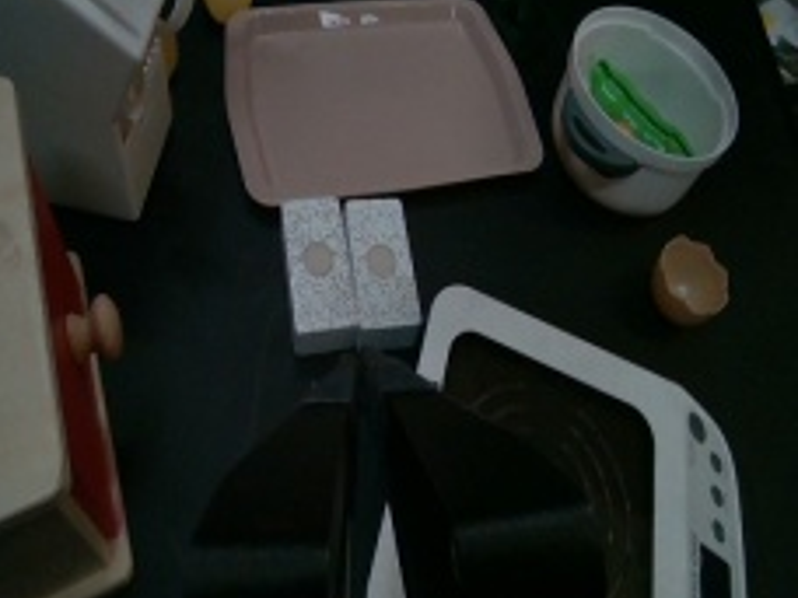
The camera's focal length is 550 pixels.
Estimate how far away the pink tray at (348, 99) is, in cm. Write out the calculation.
Actual size: about 25.0 cm
Edge pixels: (228, 110), (521, 80)
Apparent size = sqrt((521 - 228)^2 + (110 - 80)^2) = 295 px
Depth = focal length * actual size / apparent size = 550 * 25.0 / 295 = 46.6 cm
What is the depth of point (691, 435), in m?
0.311
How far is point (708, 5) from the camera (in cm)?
58.5
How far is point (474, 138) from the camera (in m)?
0.452
